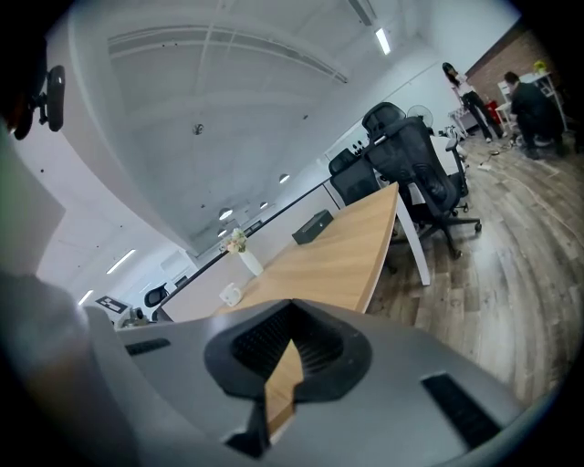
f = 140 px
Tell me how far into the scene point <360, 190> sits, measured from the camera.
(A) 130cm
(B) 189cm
(A)
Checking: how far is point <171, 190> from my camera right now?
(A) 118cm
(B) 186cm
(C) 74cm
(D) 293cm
(D)
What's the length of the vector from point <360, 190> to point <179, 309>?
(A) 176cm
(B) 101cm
(A)
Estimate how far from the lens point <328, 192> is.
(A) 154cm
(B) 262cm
(A)
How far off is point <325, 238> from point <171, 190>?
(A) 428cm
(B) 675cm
(A)
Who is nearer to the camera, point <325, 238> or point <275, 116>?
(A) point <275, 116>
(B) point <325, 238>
(B)
